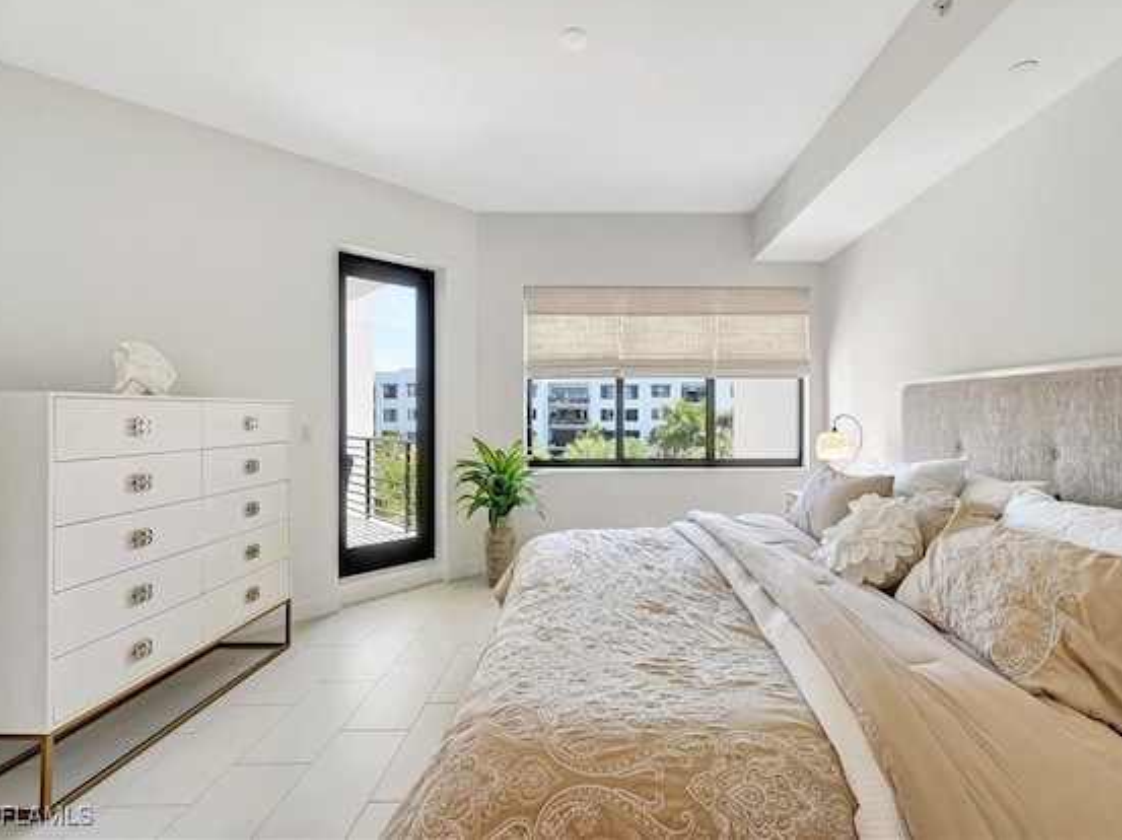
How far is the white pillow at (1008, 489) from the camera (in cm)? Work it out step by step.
Edges: (962, 483), (1053, 494)
Actual span ≈ 31.4 cm
Span in the image = sqrt((1053 - 962)^2 + (494 - 483)^2) = 92 px
Focal length ≈ 550 px
Depth = focal length * actual span / span in the image = 550 * 31.4 / 92 = 187.7 cm
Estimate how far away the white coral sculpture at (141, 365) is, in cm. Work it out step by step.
Edges: (114, 368), (175, 368)
Actual span ≈ 24.8 cm
Span in the image = 175 - 114 = 61 px
Depth = focal length * actual span / span in the image = 550 * 24.8 / 61 = 223.6 cm
